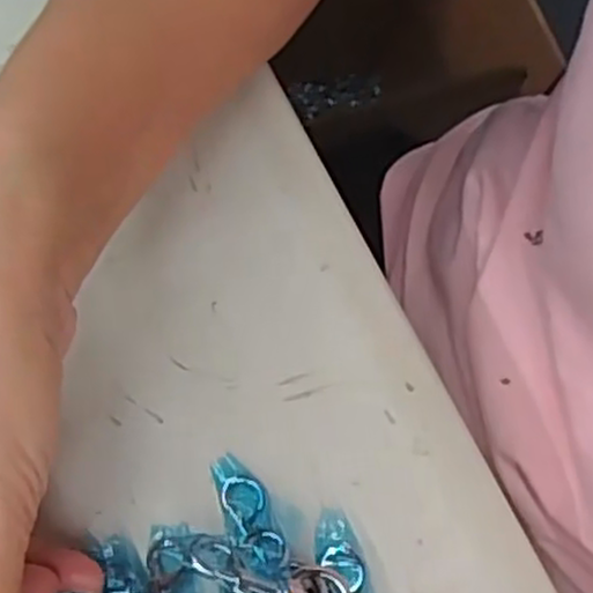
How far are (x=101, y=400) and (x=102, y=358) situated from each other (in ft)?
0.05

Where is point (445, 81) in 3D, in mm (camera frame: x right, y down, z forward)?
(145, -210, 884)

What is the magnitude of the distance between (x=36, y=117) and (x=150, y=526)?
12.8 cm

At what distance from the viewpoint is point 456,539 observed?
0.27m

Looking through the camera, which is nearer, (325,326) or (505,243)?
(325,326)

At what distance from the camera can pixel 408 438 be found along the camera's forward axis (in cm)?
27.6

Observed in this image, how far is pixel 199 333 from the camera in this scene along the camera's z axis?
28.4 centimetres

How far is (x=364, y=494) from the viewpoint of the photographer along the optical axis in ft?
0.88

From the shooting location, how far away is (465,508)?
273 millimetres

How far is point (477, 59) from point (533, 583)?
69.4 cm

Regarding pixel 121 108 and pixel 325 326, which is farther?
pixel 325 326

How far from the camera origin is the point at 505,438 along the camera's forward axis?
33.8 centimetres

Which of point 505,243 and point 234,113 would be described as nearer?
point 234,113

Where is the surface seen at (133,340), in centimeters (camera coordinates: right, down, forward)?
(-5.5, 1.5, 27.8)

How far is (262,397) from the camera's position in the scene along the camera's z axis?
0.912ft

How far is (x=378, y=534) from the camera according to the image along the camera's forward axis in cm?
26.5

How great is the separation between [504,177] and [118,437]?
0.703ft

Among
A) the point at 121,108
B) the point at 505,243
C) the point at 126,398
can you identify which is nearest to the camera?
the point at 121,108

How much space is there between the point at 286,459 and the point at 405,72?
2.190 ft

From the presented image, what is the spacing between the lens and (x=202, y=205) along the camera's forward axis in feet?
0.99

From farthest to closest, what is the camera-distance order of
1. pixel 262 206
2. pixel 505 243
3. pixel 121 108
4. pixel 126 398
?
pixel 505 243 → pixel 262 206 → pixel 126 398 → pixel 121 108

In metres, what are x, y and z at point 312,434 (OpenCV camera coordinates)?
(0.005, 0.045, 0.275)

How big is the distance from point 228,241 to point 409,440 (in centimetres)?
9.2
